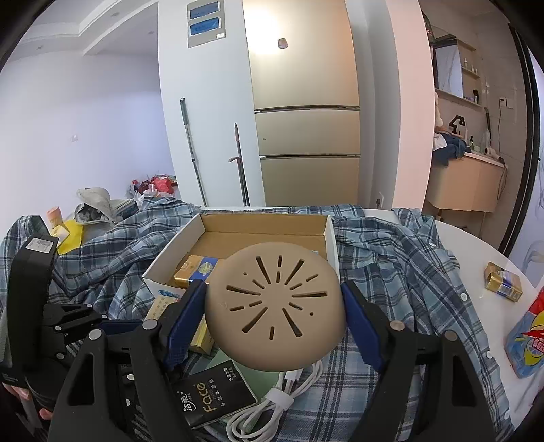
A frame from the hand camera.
the open cardboard box at <331, 245> camera distance	27.5 centimeters
the spot at <281, 305> depth estimate	10.3 centimeters
the spot at <355, 184> distance from lens	103.1 centimeters
the spot at <371, 261> distance to camera	27.9 centimeters
the spot at <369, 150> depth	138.8 centimeters
nearer of the spot at <283, 202> and the spot at <182, 390>	the spot at <182, 390>
the spot at <223, 156> depth value	159.9 centimeters
